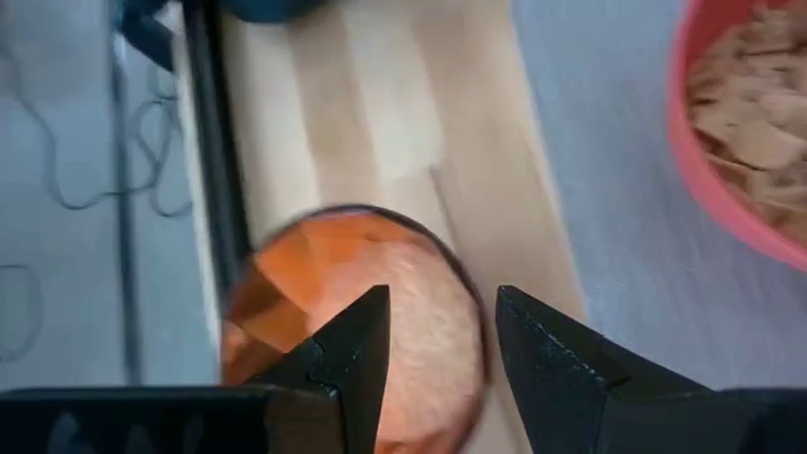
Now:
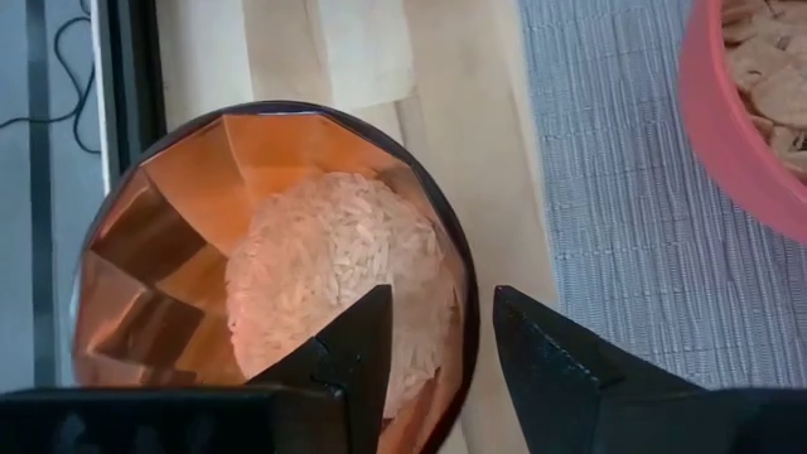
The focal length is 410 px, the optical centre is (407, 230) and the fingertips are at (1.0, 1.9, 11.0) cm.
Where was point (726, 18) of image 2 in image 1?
[701, 79]
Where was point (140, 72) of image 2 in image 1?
[227, 172]
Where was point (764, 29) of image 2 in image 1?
[739, 86]
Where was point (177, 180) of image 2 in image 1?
[272, 263]
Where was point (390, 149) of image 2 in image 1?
[419, 230]
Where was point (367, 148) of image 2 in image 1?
[403, 229]
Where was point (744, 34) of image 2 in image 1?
[719, 93]
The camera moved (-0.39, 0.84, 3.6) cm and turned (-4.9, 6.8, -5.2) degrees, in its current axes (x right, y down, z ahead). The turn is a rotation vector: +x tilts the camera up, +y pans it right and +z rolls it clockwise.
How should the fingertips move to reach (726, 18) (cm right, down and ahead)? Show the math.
Same point in image 1: (701, 79)
Lens distortion: small
Without the rotation = (701, 79) rotated by (4.9, -6.8, 5.2) degrees = (654, 75)
Shift in x = 654 - 726 = -72 px
Pixels from centre = 654 - 407 = 247 px
Depth = (focal length * move right - pixels from centre * move ahead) / shift = (410 * (-0.39) - 247 * 3.6) / (-72) = (-159.9 - 889.2) / (-72) = -1049.1 / (-72) = 14.6 cm
Right of the camera ≈ 11.6 cm
Down from the camera ≈ -7.7 cm
From the fingertips = (right, down, depth) - fingertips = (11.6, -7.7, 14.6) - (1.0, 1.9, 11.0) = (10.6, -9.6, 3.6) cm
Would closing now pinch that exact spot? no
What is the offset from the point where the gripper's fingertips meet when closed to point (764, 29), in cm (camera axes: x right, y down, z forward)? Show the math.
Same point in image 1: (739, 86)
Lens distortion: small
Without the rotation = (739, 86) rotated by (4.9, -6.8, 5.2) degrees = (685, 87)
Shift in x = 685 - 764 = -79 px
Pixels from centre = 685 - 407 = 278 px
Depth = (focal length * move right - pixels from centre * move ahead) / shift = (410 * (-0.39) - 278 * 3.6) / (-79) = (-159.9 - 1000.8) / (-79) = -1160.7 / (-79) = 14.7 cm
Right of the camera ≈ 13.0 cm
Down from the camera ≈ -7.3 cm
From the fingertips = (right, down, depth) - fingertips = (13.0, -7.3, 14.7) - (1.0, 1.9, 11.0) = (12.0, -9.2, 3.7) cm
Would closing now pinch that exact spot? no
